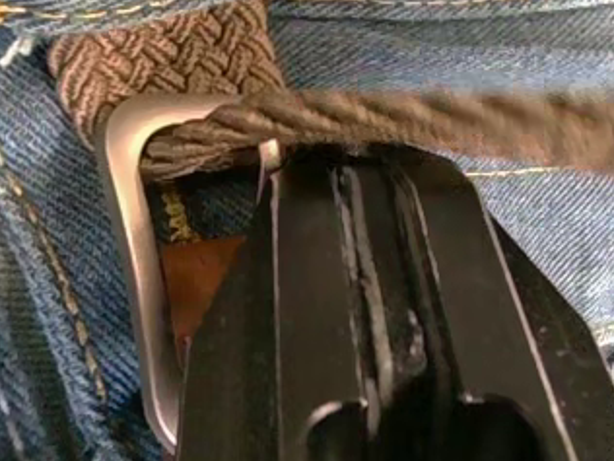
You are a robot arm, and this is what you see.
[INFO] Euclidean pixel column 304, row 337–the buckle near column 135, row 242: 0.036 m
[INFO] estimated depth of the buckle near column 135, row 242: 0.090 m
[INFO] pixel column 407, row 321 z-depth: 0.066 m
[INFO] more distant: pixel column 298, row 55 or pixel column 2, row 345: pixel column 298, row 55
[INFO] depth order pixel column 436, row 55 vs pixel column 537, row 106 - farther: pixel column 436, row 55
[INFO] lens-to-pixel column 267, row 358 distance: 0.062 m
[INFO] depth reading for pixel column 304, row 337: 0.062 m
